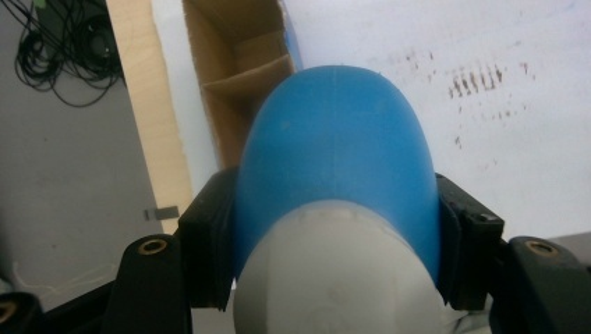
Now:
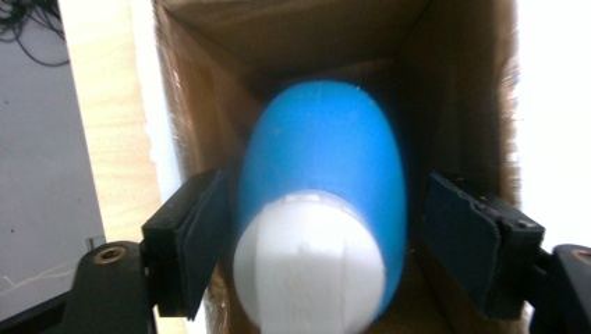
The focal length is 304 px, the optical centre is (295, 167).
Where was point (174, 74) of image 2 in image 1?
[205, 105]
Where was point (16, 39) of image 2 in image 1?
[51, 88]
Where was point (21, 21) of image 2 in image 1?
[55, 73]
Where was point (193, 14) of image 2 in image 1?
[209, 86]
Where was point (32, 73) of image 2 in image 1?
[65, 113]
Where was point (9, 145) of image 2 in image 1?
[48, 174]
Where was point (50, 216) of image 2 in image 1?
[85, 230]
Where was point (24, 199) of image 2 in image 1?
[62, 218]
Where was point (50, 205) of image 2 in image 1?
[84, 221]
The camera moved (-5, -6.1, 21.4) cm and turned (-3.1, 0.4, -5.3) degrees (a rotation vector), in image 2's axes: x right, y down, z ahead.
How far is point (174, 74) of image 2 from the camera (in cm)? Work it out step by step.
Same point in image 1: (205, 105)
Lens distortion: small
Without the rotation = (205, 105) rotated by (3.1, -0.4, 5.3) degrees = (208, 79)
Parallax in x = 208 - 174 = 34 px
Pixels from centre = 208 - 295 = -87 px
Depth = (focal length * move right - pixels from centre * move ahead) / parallax = (304 * (-5) - (-87) * 21.4) / 34 = (-1520 - (-1861.8)) / 34 = 341.8 / 34 = 10.1 cm
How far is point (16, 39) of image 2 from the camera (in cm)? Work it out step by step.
Same point in image 1: (51, 88)
Lens distortion: small
Without the rotation = (51, 88) rotated by (3.1, -0.4, 5.3) degrees = (52, 47)
Parallax in x = 52 - 16 = 36 px
Pixels from centre = 52 - 295 = -243 px
Depth = (focal length * move right - pixels from centre * move ahead) / parallax = (304 * (-5) - (-243) * 21.4) / 36 = (-1520 - (-5200.2)) / 36 = 3680.2 / 36 = 102.2 cm
